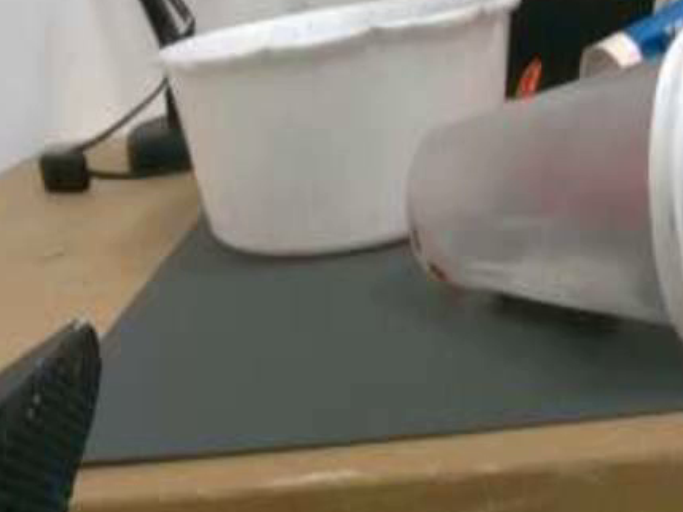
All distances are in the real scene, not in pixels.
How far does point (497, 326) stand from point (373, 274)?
0.088 meters

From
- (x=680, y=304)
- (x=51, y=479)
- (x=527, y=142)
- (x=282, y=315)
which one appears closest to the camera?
(x=51, y=479)

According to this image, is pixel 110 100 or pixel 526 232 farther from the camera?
pixel 110 100

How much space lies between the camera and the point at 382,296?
375 mm

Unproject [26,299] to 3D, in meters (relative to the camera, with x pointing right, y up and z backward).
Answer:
(-0.186, -0.020, -0.458)

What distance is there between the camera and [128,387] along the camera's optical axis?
334mm

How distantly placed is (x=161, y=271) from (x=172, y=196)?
164 millimetres

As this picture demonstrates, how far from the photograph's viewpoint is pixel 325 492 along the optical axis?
261 millimetres

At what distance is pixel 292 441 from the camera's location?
11.08 inches

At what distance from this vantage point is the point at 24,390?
9.8 centimetres

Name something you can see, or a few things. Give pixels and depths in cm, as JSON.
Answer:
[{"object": "translucent white-lidded cup", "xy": [607, 188], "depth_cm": 26.8}, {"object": "white bowl", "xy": [336, 126], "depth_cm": 40.1}]

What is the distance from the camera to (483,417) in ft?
0.903

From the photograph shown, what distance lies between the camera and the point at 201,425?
0.981 feet

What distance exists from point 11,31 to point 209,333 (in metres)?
0.650

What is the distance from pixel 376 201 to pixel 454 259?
0.271ft

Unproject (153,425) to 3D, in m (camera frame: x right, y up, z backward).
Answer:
(-0.073, -0.050, -0.304)

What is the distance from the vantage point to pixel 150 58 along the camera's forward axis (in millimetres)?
879

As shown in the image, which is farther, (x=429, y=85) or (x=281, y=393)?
(x=429, y=85)
